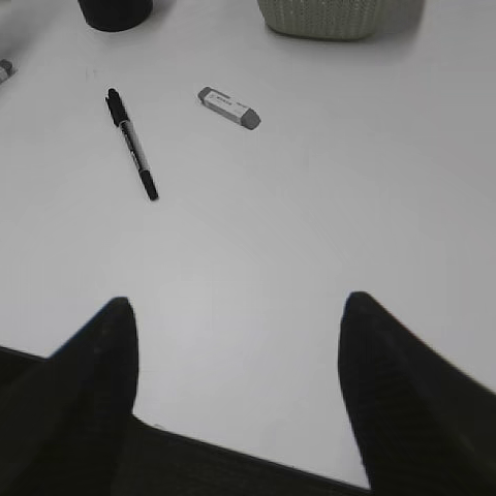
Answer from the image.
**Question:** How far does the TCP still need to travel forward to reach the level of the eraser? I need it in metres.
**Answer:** 0.366

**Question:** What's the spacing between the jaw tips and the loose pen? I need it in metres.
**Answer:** 0.357

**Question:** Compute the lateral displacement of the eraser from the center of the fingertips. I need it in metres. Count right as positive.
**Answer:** -0.003

